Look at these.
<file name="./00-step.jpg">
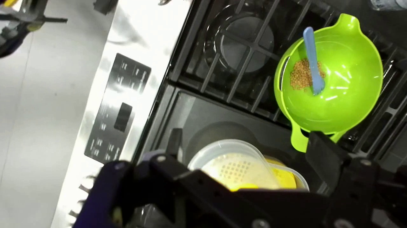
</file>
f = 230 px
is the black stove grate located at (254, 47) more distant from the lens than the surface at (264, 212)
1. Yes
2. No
1
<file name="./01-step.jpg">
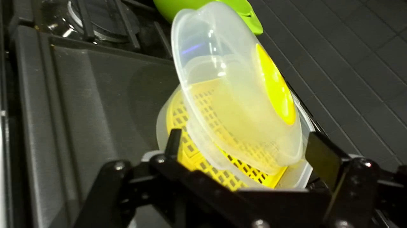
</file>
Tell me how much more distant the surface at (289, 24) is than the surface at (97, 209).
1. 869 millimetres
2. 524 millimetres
2
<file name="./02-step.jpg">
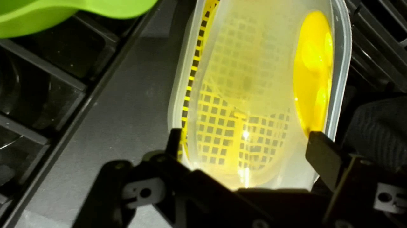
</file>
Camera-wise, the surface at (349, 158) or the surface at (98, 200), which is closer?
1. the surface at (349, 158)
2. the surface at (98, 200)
2
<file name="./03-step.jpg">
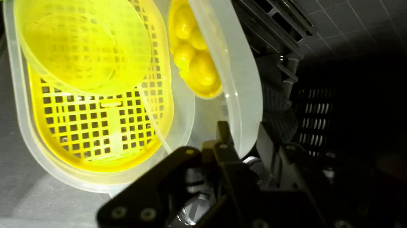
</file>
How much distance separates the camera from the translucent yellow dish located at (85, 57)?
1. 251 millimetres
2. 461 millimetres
1
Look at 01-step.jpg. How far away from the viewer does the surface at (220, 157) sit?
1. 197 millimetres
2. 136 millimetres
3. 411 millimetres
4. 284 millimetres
1
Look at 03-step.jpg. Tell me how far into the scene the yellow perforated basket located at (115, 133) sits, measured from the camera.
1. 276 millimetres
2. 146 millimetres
1
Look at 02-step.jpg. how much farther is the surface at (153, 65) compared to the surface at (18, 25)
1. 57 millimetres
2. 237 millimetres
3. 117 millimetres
3
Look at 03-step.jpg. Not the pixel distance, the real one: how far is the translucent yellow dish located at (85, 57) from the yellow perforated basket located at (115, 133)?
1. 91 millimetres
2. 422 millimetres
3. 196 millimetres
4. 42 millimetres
1
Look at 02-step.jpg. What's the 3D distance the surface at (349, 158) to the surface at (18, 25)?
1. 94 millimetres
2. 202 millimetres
2
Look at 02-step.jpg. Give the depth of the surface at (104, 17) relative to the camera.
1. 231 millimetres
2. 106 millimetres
1
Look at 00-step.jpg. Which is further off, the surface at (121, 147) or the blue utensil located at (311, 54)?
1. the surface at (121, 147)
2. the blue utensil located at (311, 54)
1
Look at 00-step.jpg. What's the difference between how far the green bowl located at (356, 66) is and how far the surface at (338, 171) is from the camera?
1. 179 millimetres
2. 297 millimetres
2
